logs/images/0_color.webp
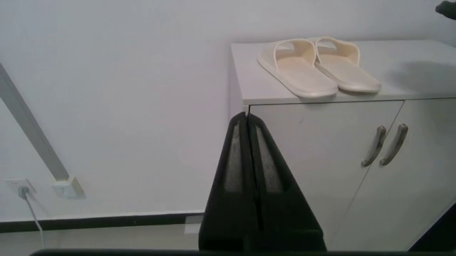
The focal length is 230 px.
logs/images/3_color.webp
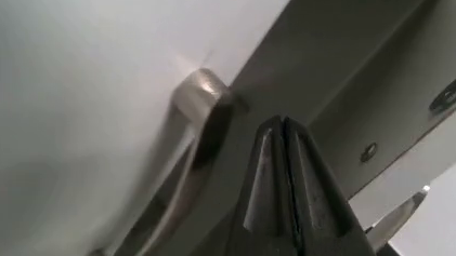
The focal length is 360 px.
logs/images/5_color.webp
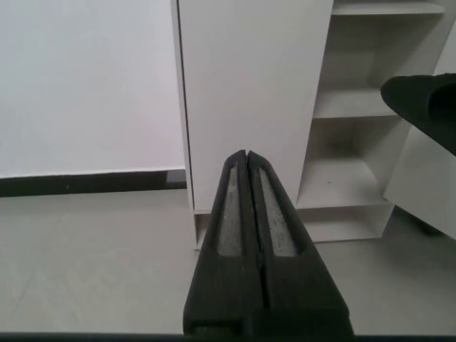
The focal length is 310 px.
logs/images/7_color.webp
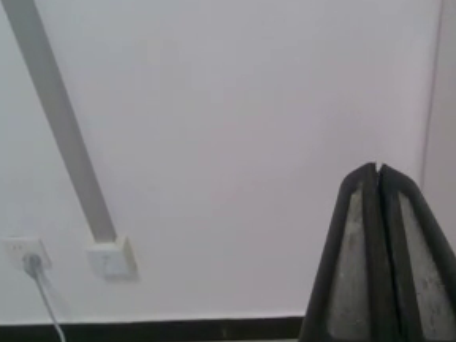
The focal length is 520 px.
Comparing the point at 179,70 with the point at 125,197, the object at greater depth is the point at 125,197.
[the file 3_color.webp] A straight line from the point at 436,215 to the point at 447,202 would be 6.4cm long.
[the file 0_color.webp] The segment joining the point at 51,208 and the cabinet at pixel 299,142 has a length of 87.0cm.
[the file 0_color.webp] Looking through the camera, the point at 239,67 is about 37.9cm away.
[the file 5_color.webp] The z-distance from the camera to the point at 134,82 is 71.2cm.
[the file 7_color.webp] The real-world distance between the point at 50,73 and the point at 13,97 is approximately 6.8cm.
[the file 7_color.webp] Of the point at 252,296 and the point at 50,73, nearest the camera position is the point at 50,73.
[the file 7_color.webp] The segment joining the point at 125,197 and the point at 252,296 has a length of 29.1cm.
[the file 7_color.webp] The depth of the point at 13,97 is 77.0cm.
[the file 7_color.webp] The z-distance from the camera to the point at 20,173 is 84.1cm.
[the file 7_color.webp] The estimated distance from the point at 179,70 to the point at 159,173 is 17.1cm.
